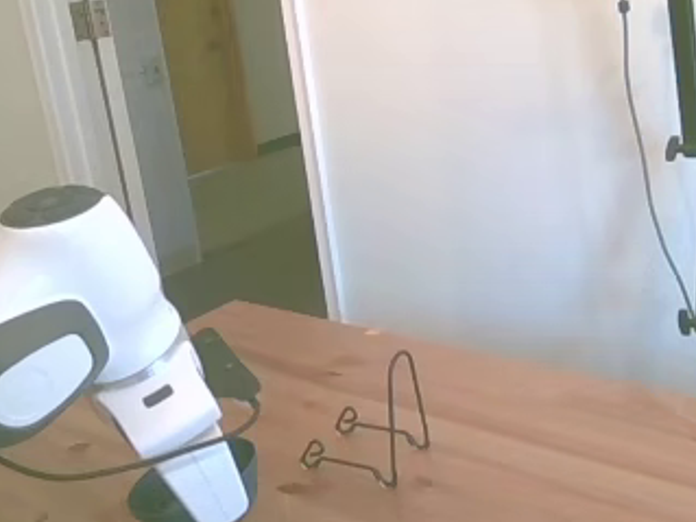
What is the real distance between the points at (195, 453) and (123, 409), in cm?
6.0
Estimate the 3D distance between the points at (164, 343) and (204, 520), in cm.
12.9
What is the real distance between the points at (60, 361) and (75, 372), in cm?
1.4
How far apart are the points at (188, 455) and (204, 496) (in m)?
0.033
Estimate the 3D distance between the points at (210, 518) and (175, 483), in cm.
4.2
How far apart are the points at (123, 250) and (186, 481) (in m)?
0.169
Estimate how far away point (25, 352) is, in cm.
52.8
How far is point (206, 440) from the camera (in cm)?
60.7
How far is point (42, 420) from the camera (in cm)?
54.6
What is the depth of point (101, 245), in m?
0.571
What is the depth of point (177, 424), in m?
0.592
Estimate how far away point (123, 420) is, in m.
0.600
